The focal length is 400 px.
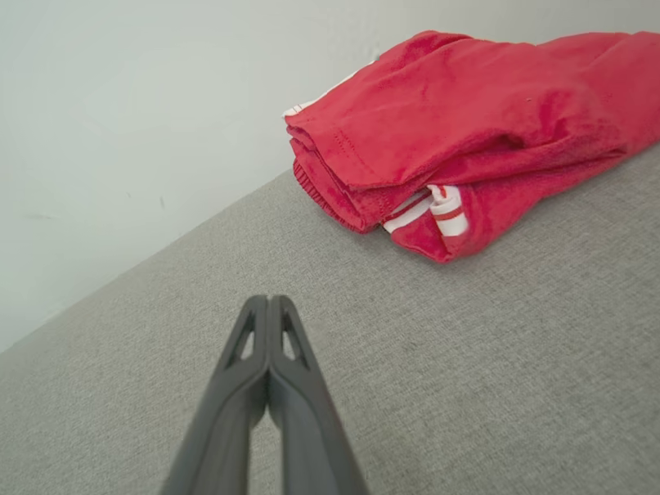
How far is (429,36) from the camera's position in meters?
0.30

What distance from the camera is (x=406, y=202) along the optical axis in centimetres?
24.2

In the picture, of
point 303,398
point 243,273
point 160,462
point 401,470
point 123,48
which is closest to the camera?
point 303,398

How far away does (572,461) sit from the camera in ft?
0.46

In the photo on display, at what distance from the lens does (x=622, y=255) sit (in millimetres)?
191

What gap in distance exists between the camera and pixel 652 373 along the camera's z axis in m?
0.15

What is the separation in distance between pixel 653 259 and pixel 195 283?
0.28m

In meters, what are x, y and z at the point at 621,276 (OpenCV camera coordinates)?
(0.121, 0.012, 0.184)

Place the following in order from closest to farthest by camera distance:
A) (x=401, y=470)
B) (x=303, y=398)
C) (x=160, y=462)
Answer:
(x=303, y=398) → (x=401, y=470) → (x=160, y=462)

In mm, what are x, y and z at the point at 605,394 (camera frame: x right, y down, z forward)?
(98, 53, 153)

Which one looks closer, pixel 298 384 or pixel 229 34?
pixel 298 384

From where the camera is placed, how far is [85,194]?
0.56 m

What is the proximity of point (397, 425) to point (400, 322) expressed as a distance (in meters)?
0.05

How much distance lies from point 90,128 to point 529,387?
0.59 meters

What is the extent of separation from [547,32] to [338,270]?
621mm

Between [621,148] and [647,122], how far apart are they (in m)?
0.03

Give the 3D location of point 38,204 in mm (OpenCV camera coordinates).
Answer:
(-429, -65, 540)

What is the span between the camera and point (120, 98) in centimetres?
52.1

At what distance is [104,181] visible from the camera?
556 millimetres

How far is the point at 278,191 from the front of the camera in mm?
401

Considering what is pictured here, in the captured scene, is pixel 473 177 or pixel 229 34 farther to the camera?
pixel 229 34

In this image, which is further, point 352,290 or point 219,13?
point 219,13

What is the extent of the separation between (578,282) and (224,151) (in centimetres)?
50.9
